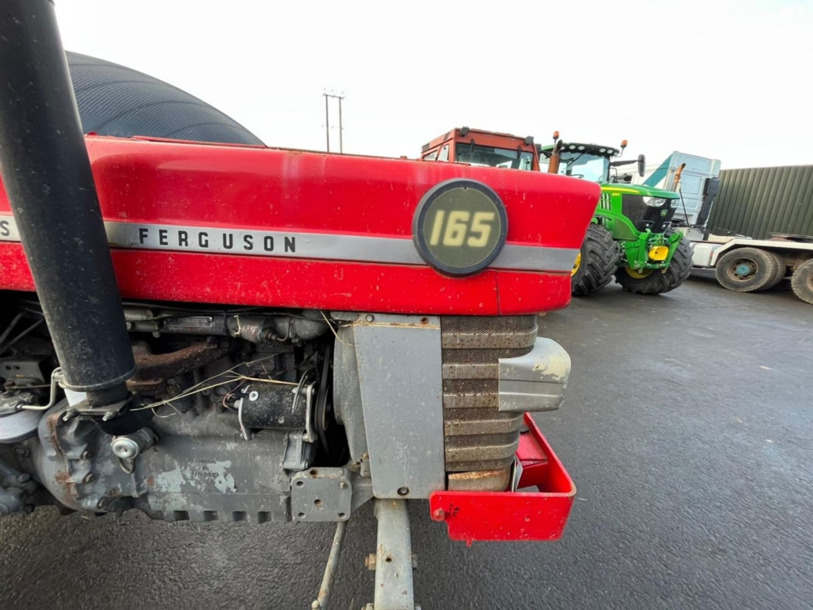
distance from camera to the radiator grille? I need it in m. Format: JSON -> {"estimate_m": 0.933}
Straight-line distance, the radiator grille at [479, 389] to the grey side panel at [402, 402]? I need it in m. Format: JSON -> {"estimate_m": 0.157}
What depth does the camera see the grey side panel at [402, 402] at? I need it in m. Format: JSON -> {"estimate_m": 0.918}
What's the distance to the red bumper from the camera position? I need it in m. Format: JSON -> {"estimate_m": 0.941}
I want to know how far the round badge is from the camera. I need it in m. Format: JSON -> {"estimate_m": 0.826}
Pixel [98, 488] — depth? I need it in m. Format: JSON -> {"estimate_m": 1.001}
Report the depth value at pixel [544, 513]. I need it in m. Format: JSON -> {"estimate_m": 0.948}
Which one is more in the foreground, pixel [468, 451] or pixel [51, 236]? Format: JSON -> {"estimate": "pixel [51, 236]"}
